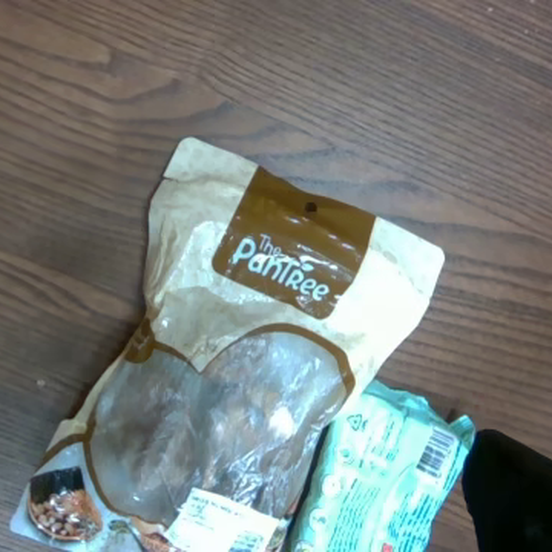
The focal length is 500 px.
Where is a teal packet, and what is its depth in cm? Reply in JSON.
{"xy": [393, 454], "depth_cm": 26.9}
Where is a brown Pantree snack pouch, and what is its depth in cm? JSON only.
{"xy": [287, 282], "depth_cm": 25.2}
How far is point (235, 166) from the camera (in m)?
0.264
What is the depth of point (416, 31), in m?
0.278
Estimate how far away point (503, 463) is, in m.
0.083
